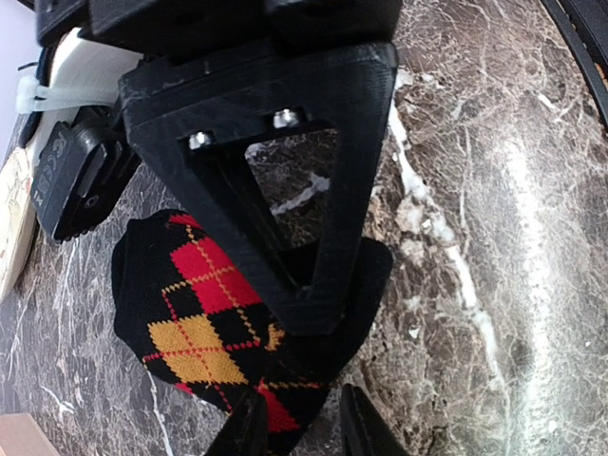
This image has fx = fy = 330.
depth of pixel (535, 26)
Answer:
Maybe 4.4 inches.
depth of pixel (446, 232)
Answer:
Maybe 4.6 inches.
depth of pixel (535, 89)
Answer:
Maybe 4.3 inches.
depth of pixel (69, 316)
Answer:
Maybe 8.2 inches.
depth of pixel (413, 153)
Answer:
Maybe 5.0 inches.
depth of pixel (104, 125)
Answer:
Maybe 3.5 inches.
